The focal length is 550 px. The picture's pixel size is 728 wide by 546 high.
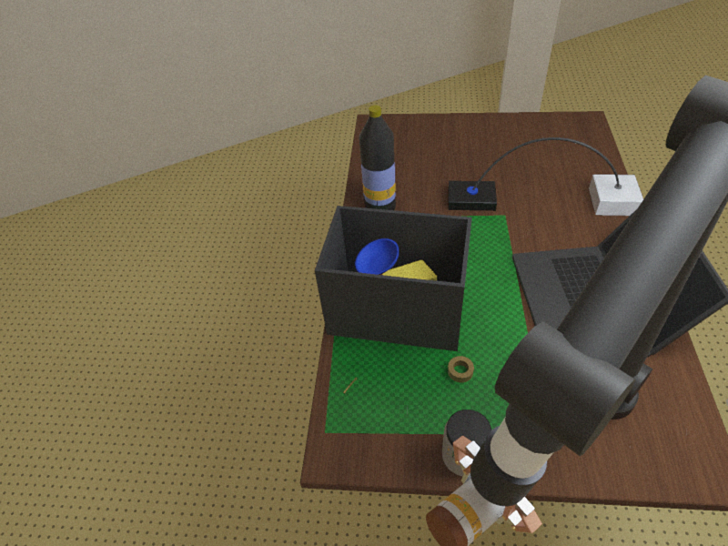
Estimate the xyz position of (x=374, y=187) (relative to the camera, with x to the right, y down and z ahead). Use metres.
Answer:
(0.028, -0.226, 1.462)

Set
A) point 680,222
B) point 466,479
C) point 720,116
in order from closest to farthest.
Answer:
point 680,222
point 720,116
point 466,479

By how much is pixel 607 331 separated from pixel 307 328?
2000 millimetres

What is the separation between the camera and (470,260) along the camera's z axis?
55.17 inches

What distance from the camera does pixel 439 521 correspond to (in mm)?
641

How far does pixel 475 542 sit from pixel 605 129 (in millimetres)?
1388

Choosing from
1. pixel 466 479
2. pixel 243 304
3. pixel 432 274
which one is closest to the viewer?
pixel 466 479

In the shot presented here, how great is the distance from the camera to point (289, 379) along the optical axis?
2247mm

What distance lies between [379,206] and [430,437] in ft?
2.173

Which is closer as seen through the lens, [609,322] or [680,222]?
[609,322]

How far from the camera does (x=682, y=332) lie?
111.8cm

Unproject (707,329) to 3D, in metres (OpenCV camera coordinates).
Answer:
(1.419, 0.235, 2.277)

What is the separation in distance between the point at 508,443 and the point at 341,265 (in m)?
0.814

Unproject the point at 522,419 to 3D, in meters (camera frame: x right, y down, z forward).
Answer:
(0.146, 0.134, 0.507)

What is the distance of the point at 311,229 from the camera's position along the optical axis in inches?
111.57

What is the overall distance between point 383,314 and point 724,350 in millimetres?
1755

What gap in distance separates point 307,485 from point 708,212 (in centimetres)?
83.1

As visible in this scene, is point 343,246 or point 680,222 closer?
point 680,222

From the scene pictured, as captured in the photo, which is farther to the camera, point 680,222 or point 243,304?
point 243,304

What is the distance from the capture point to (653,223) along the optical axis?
51.4 centimetres

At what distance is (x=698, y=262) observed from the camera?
1.123m

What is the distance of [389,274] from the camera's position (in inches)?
48.63

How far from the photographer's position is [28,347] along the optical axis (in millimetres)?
2442
